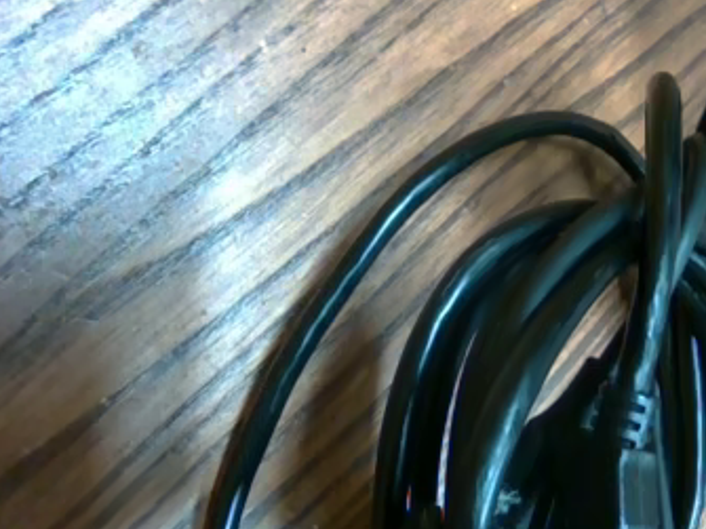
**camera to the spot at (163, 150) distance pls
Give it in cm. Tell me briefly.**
Its depth is about 11.4 cm.

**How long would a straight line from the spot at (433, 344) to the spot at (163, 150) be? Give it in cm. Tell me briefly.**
Around 5.2 cm, point to point.

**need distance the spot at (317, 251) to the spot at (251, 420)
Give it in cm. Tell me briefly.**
Somewhere around 3.1 cm.

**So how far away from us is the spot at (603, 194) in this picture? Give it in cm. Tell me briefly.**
It's roughly 14.8 cm from the lens.

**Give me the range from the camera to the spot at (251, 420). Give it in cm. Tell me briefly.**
11.7 cm.

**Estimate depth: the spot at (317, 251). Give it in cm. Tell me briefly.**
Roughly 12.3 cm.

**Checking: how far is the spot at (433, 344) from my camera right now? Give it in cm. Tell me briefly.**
Depth: 11.3 cm.

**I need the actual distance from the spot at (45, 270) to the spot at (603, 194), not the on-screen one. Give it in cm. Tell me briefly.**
Approximately 10.9 cm.

